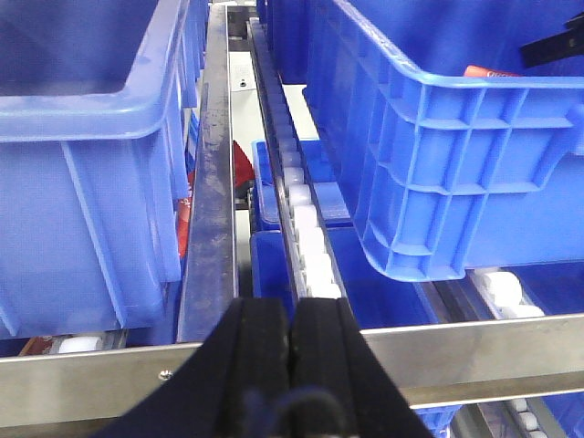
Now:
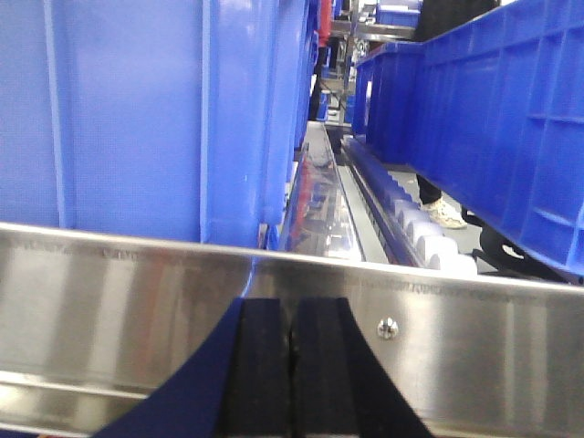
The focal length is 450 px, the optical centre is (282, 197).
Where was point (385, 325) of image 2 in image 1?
hidden
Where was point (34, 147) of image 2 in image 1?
[28, 299]
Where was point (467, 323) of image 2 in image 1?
hidden
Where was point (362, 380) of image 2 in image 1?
on the gripper
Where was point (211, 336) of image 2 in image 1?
on the gripper
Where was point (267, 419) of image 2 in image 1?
on the gripper
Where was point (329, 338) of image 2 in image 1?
on the gripper
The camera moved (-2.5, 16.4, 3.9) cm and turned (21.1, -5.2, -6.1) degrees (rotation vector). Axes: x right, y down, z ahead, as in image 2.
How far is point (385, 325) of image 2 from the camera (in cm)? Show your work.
Match in image 1: hidden, so can't triangulate
Depth ≈ 20.9 cm
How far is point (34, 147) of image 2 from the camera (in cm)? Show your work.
Match in image 1: (28, 299)
Lens distortion: small
Corrected for the turn = (28, 299) rotated by (-21.1, 5.2, 6.1) degrees = (26, 457)
Shift in y = 457 − 147 = 310 px
Pixels from centre = 457 − 197 = 260 px
Depth = (focal length × move down − pixels from centre × move ahead) / shift = (450 × 16.4 − 260 × 3.9) / 310 = (7380 − 1014) / 310 = 6366 / 310 = 20.5 cm
